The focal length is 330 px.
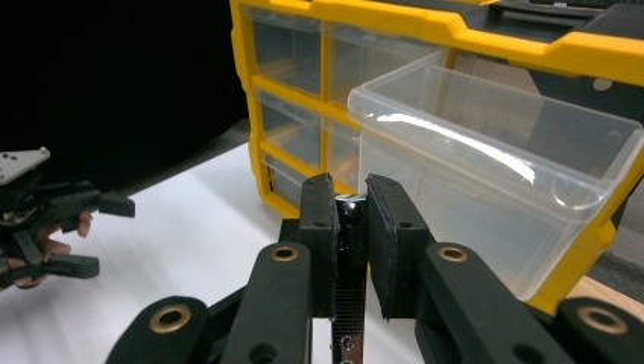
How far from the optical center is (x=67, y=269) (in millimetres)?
301

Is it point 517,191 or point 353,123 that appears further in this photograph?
point 353,123

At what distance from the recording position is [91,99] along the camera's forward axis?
44.37 inches

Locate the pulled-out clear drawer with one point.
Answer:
(485, 175)

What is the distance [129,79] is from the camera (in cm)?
118.4

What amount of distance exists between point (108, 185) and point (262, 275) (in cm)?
151.8

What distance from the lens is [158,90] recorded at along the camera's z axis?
4.185 ft

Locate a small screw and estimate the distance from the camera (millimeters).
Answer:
(348, 211), 94 millimeters

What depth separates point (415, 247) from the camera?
0.243 ft

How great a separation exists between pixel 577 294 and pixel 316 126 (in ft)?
1.31

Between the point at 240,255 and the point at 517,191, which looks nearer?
the point at 517,191

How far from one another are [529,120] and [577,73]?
0.04 metres

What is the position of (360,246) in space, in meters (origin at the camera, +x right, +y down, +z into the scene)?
(0.012, 0.018, 0.096)

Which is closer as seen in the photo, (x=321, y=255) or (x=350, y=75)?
(x=321, y=255)

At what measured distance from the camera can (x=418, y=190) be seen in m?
0.19

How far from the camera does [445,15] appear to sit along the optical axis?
221mm

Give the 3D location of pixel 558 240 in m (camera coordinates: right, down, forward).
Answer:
(0.105, 0.025, 0.144)

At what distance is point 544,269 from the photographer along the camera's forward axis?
15.7 centimetres

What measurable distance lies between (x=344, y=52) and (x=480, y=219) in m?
0.20
